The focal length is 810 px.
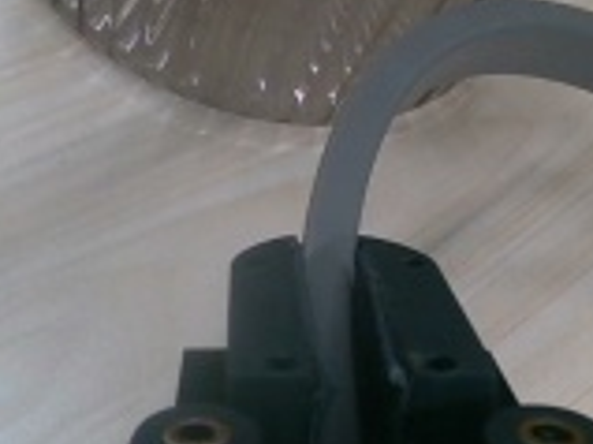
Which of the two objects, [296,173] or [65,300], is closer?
[65,300]

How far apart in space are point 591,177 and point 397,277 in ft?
0.620

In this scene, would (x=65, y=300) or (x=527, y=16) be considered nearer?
(x=527, y=16)

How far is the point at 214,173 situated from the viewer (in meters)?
0.222

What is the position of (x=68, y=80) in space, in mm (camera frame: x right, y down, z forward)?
(-63, -39, 222)

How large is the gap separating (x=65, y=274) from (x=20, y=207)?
0.021 m

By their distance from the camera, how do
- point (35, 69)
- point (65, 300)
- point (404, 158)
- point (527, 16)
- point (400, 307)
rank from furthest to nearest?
point (404, 158) > point (35, 69) > point (65, 300) > point (527, 16) > point (400, 307)

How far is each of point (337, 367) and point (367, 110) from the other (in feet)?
0.176

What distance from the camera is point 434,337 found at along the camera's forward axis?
0.084 m

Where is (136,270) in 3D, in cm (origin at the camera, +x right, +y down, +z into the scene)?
(-4.0, 1.2, 20.0)

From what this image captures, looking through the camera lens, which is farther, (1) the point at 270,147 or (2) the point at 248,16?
(1) the point at 270,147

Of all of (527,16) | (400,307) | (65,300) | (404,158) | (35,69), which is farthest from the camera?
(404,158)

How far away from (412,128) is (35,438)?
0.144 meters

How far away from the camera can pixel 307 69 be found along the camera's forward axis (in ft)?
0.701

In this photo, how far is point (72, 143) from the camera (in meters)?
0.213

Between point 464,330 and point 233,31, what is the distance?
5.28 inches

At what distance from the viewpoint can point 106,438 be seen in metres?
0.177

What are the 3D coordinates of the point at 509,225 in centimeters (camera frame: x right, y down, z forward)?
(6.3, 0.1, 24.5)

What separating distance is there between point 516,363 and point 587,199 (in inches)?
2.67

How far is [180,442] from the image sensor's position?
0.072 meters

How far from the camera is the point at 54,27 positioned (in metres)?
0.230

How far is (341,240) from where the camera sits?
113 millimetres

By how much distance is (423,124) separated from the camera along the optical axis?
255 millimetres
